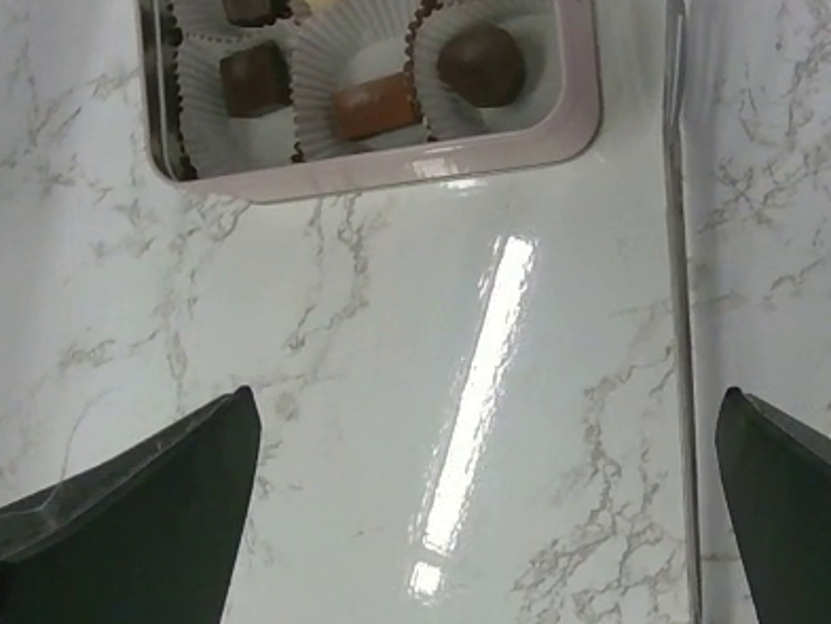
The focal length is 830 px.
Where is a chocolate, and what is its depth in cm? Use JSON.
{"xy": [483, 66], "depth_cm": 32.4}
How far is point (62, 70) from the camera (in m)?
0.43
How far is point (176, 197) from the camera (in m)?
0.41
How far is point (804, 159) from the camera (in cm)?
31.1
